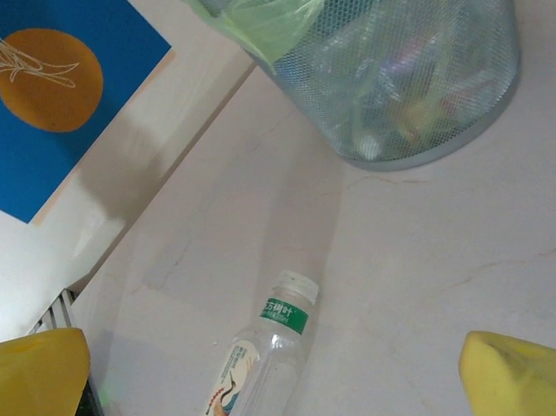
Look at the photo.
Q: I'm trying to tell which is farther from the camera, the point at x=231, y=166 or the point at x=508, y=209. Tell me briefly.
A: The point at x=231, y=166 is the more distant one.
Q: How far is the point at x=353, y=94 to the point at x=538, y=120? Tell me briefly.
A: That's roughly 6.6 inches.
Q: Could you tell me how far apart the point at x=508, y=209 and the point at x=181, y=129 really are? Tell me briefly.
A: 24.2 inches
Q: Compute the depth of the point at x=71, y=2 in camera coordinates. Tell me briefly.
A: The depth is 23.2 inches.
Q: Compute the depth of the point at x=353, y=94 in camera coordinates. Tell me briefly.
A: 12.4 inches or so.
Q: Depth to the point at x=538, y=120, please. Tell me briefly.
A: Around 13.1 inches.
